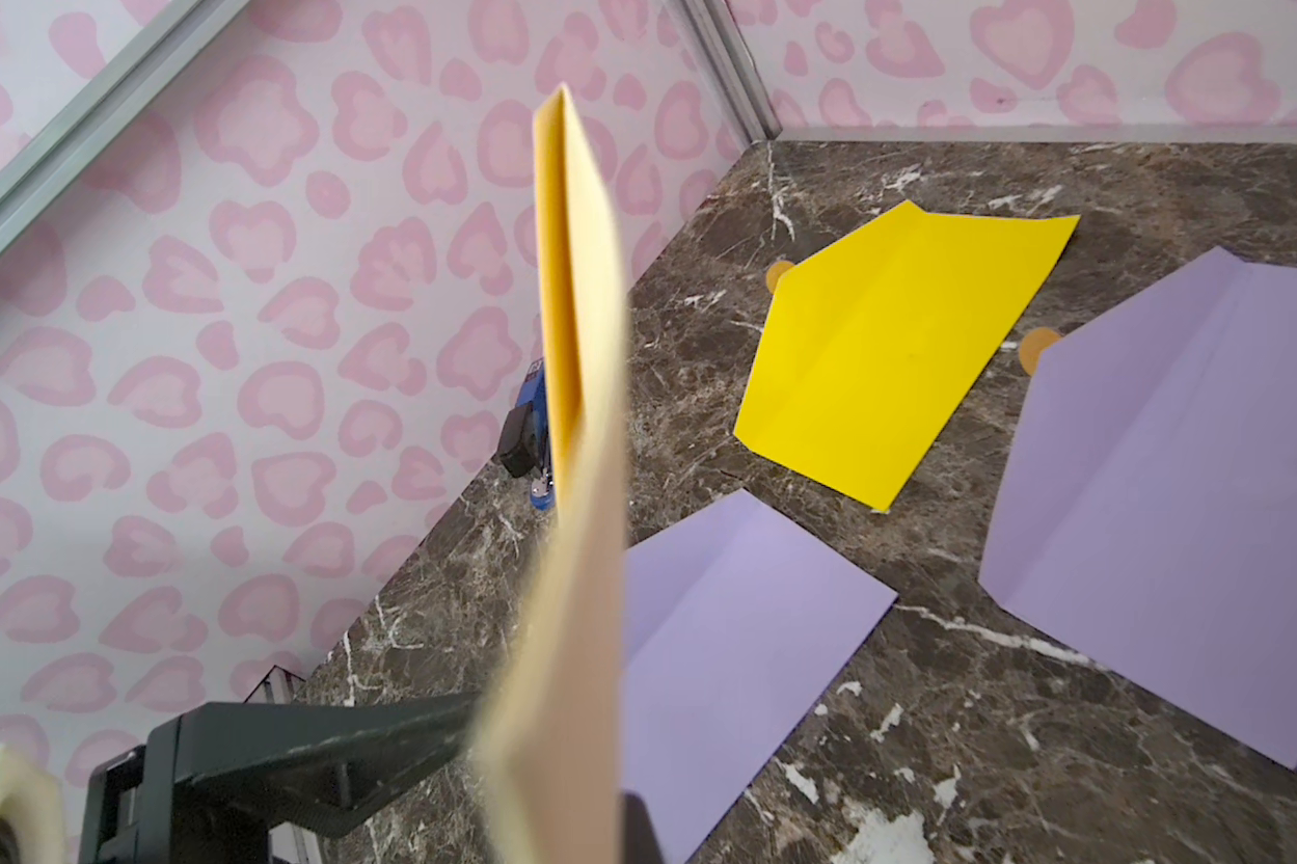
Is the yellow envelope located at column 893, row 317 farther from the camera than the purple envelope located at column 1261, row 433, or is it the other way around?
A) the purple envelope
B) the yellow envelope
B
What's the minimum gripper opening that fits around the yellow envelope located at column 893, row 317?
A) 10.3 inches
B) 5.6 inches
B
Estimate the physical length of the yellow envelope located at column 893, row 317 from the picture.
A) 16.7 inches
B) 11.8 inches
C) 5.9 inches
D) 8.3 inches
D
